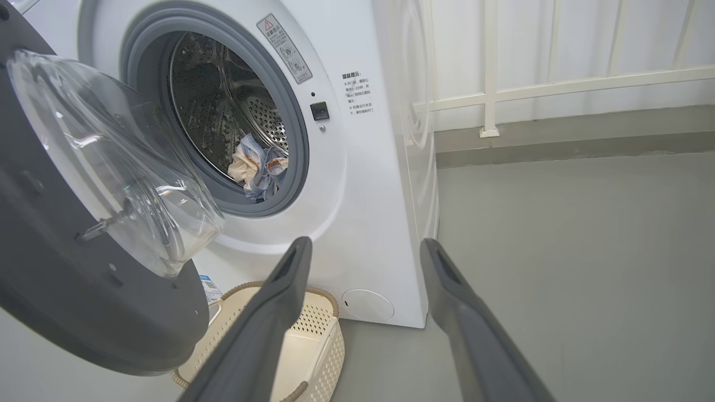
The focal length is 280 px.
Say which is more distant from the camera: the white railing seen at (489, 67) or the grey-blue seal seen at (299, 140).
The farther one is the white railing.
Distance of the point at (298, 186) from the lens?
About 43.2 cm from the camera.
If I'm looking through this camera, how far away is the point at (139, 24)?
33.0 cm.
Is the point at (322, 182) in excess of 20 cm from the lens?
Yes
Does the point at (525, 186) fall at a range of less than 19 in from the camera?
No
